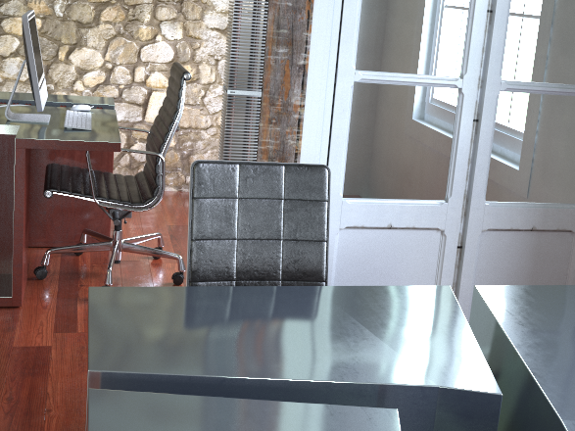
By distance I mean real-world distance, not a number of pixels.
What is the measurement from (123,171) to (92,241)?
1.29 metres

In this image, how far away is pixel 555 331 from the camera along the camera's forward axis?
218 centimetres

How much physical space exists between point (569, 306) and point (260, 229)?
918 millimetres

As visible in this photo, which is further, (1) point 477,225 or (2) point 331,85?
(1) point 477,225

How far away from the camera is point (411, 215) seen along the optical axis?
3.11 meters

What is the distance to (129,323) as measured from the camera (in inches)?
79.6

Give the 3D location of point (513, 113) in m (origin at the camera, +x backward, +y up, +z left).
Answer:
(-3.10, 0.37, -0.82)

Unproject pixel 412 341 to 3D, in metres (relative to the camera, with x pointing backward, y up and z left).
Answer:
(-2.05, -0.29, -0.30)

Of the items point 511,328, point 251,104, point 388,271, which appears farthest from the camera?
point 388,271

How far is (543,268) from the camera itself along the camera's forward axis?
3.31m

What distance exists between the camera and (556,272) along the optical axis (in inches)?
131

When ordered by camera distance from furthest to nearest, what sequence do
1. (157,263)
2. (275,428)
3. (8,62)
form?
(8,62), (157,263), (275,428)

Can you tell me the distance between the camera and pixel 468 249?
3.20m

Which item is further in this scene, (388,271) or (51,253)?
(51,253)

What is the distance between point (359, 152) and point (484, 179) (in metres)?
0.49

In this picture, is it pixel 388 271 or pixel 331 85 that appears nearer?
pixel 331 85

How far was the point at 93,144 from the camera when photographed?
3.65 metres

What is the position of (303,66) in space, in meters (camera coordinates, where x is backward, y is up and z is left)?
(-2.87, 0.50, -0.05)

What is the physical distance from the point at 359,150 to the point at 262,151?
0.35 metres

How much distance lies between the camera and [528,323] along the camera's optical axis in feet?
7.26

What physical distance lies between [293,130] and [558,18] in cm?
105

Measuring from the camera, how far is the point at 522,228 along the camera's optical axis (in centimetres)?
322

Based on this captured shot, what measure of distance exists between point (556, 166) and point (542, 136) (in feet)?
0.44
